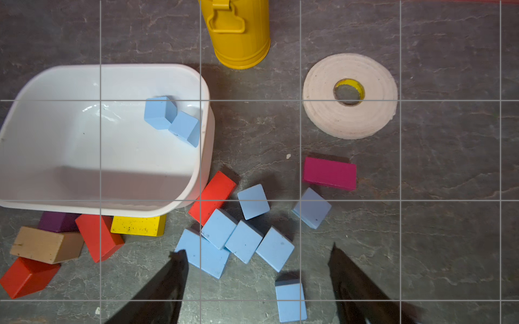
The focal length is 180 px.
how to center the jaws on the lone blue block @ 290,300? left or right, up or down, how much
Move 3.5 cm to the right and 11.8 cm down.
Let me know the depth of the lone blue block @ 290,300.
The camera is 18.8 cm from the lone blue block @ 290,300.
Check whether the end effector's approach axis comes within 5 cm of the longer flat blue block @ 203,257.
no
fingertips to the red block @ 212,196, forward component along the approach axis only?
11.7 cm.
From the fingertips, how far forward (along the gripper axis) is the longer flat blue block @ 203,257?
Something like 7.5 cm.
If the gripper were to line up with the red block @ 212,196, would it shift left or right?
For the red block @ 212,196, it's left.
